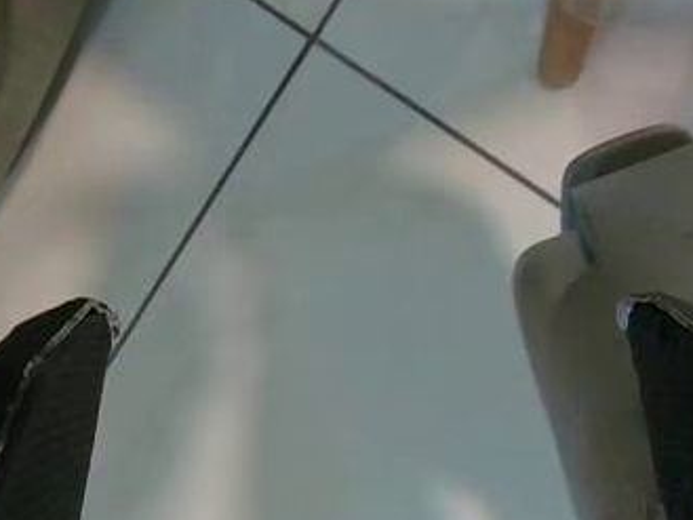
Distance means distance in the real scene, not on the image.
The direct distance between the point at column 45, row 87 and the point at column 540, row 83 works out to ten inches.
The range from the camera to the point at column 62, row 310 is four inches.
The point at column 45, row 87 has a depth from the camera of seventeen inches.
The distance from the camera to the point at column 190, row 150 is eighteen inches.
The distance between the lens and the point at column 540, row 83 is seventeen inches.
